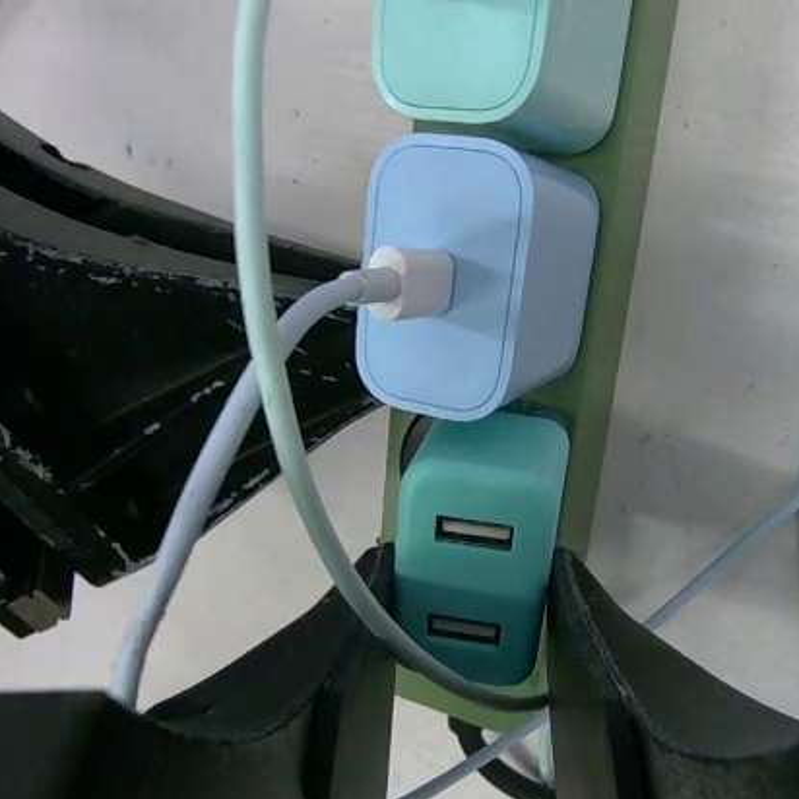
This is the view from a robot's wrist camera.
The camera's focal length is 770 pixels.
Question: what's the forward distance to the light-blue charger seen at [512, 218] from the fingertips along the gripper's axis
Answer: 0.024 m

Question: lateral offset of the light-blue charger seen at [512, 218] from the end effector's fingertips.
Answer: right 0.007 m

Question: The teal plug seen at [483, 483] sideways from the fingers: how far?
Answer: right 0.002 m

